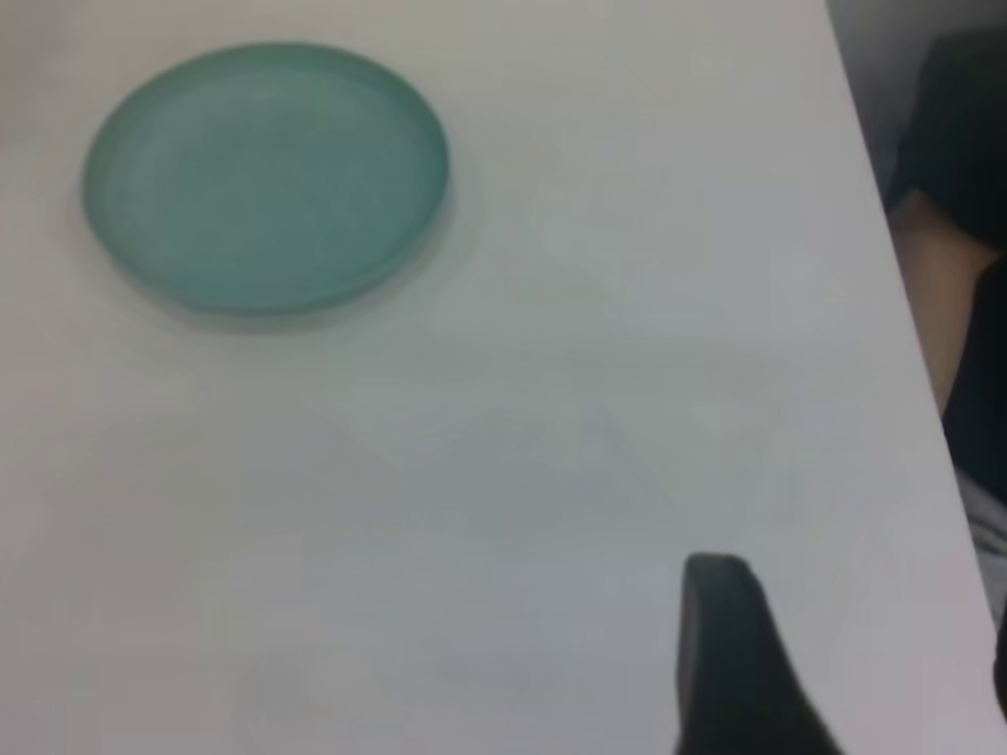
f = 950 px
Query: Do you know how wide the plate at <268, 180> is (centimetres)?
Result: Around 20.4 centimetres, I'd say.
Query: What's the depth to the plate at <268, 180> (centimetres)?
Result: 56.1 centimetres from the camera.
